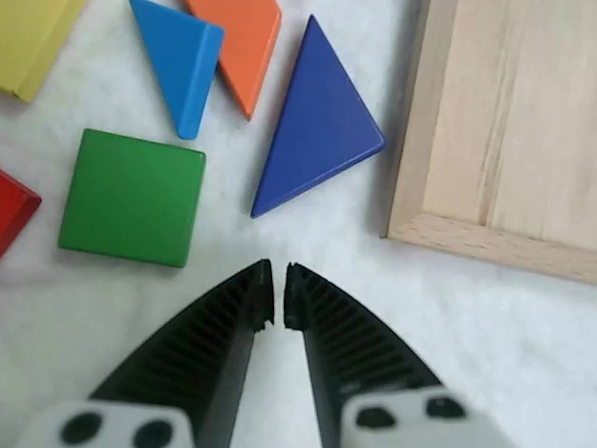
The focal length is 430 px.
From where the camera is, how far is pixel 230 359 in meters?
0.101

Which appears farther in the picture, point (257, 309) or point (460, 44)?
point (460, 44)

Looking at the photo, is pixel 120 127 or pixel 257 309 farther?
pixel 120 127

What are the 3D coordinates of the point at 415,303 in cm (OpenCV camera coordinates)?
(4.3, 2.9, 16.2)

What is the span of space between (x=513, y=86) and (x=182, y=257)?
5.54 inches

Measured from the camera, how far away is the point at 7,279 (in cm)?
14.7

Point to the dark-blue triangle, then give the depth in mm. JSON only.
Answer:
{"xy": [316, 123], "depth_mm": 153}

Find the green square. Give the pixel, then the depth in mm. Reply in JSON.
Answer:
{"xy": [133, 194], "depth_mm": 143}

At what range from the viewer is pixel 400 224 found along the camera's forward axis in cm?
15.3

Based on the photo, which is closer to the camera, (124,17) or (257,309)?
(257,309)

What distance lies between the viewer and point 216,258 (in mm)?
153

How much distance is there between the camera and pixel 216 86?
0.160 metres

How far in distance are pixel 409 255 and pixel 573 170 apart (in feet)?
0.238

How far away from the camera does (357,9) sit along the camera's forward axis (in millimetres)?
169

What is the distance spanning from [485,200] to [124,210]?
13.0 centimetres

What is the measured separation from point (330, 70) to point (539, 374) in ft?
0.448

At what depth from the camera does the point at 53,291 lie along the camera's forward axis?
148mm

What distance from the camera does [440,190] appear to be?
164 mm

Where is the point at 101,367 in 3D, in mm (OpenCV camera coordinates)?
(-67, 49, 148)
